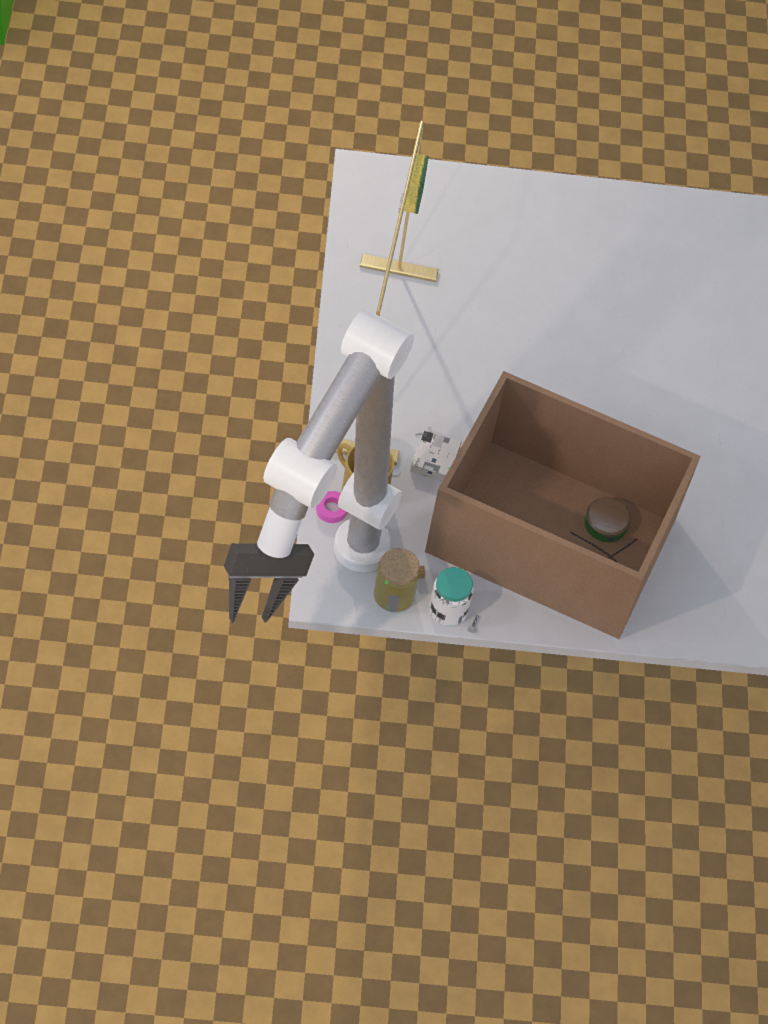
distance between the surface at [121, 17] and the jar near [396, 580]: 2.54 metres
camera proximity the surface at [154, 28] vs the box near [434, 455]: The box near [434, 455]
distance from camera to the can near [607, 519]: 4.05 metres
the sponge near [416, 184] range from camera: 3.95 metres
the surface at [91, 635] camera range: 4.78 metres
